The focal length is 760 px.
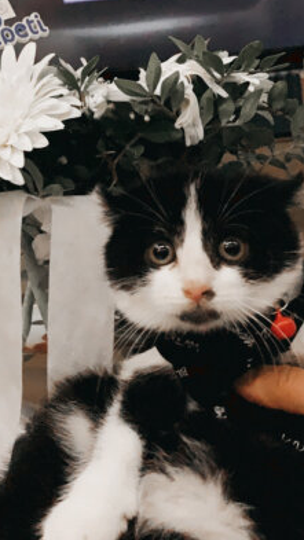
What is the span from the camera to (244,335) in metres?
0.50

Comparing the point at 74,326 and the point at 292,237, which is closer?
the point at 292,237

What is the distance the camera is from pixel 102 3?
2757mm

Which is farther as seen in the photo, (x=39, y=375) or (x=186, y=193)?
(x=39, y=375)

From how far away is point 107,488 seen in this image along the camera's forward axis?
1.48ft

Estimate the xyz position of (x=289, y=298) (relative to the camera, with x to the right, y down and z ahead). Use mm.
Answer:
(91, 19, 513)

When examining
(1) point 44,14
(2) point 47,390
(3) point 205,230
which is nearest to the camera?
(3) point 205,230

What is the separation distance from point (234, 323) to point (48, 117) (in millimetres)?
194

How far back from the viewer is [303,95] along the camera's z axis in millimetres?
2613

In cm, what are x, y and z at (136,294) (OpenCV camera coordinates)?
(-1, 2, 50)

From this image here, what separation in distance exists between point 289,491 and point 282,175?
23 centimetres

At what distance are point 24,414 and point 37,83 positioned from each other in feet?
0.85

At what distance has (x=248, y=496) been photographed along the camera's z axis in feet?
1.52

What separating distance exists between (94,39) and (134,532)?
2571 mm

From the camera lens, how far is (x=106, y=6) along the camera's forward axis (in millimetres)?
2760

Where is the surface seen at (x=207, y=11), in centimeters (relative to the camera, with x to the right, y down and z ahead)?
(20, -95, 278)

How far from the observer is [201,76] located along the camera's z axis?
59 centimetres

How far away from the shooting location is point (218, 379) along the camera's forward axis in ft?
1.62

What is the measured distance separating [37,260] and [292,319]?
9.5 inches

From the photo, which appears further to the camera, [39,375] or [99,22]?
[99,22]

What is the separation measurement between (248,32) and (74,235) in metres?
2.41

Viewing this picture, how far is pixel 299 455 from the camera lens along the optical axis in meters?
0.47

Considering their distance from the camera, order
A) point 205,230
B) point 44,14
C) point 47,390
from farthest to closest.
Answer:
point 44,14, point 47,390, point 205,230
